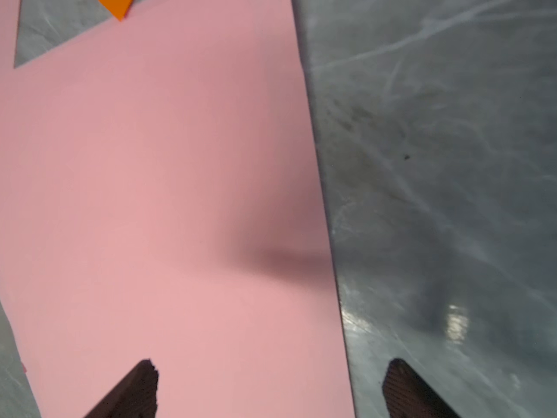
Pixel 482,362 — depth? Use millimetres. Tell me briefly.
Pixel 482,362 appears at a camera distance of 110 mm.
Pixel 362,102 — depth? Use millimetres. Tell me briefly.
Pixel 362,102 appears at a camera distance of 106 mm.
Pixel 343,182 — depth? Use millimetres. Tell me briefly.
Pixel 343,182 appears at a camera distance of 113 mm.
